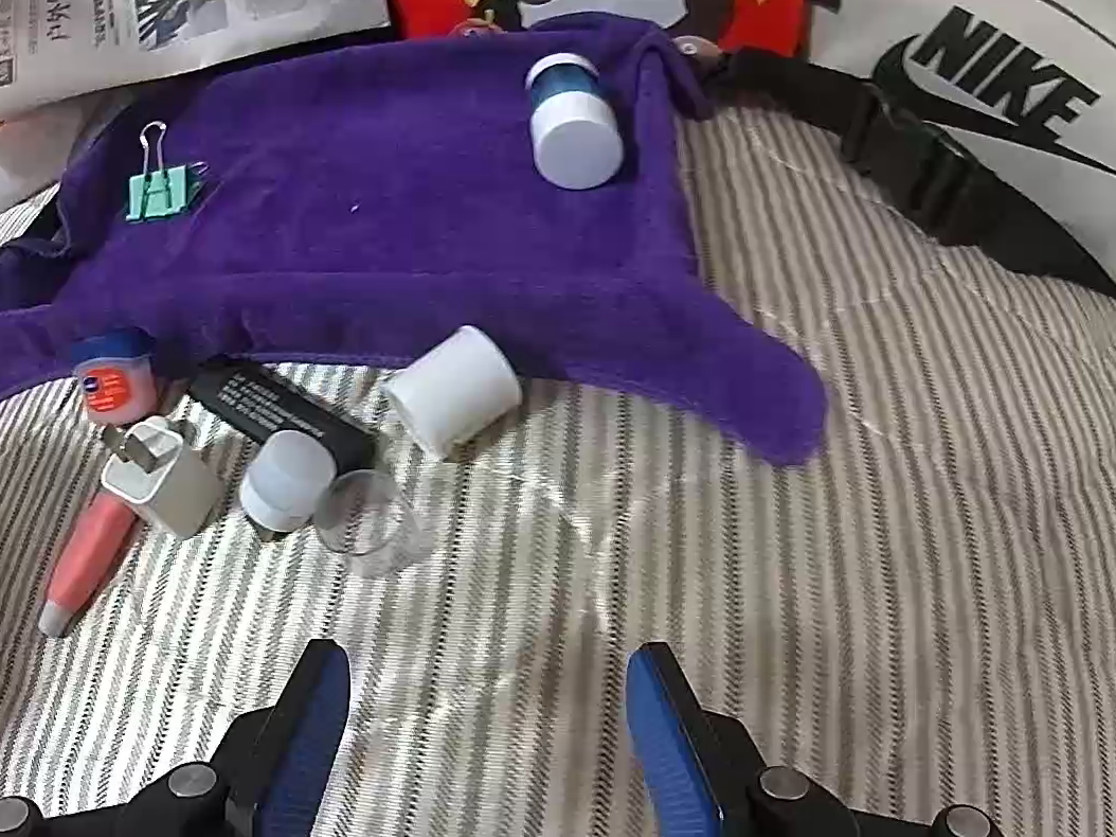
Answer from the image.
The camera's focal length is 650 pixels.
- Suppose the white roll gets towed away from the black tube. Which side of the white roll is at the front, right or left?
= right
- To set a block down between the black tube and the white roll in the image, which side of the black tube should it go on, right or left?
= right
